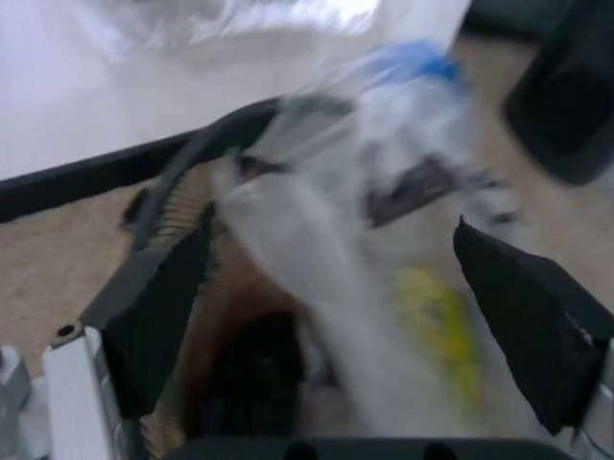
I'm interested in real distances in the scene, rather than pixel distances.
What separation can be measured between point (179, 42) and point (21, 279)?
299 millimetres

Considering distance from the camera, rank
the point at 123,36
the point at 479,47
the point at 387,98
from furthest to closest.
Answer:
the point at 479,47, the point at 123,36, the point at 387,98

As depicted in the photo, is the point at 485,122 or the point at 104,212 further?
the point at 485,122

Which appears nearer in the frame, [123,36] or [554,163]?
[123,36]

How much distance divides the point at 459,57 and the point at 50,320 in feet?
3.101

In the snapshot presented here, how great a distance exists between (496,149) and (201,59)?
24.46 inches

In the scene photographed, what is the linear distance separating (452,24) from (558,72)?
0.220m

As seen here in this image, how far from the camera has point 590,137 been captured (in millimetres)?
605

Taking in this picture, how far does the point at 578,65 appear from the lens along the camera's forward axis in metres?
0.583

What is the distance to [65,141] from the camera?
38.6 centimetres

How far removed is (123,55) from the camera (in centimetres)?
30.5

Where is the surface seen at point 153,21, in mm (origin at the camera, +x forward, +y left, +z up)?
(306, 152, 157)

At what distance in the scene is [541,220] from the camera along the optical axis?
0.608 m

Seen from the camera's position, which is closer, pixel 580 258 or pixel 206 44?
pixel 206 44

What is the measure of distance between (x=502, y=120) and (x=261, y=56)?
600 mm

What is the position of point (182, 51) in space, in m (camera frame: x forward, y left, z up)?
(0.388, 0.154, 0.170)

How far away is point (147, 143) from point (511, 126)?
75.4 cm

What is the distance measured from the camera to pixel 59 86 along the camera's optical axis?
13.56 inches

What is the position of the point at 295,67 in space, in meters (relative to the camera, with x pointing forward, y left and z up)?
(0.492, 0.018, 0.196)

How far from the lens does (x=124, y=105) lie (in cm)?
39.5

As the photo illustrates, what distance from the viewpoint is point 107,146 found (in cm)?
41.8

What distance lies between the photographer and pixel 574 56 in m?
0.587

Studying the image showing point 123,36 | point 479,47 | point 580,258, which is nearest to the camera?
point 123,36
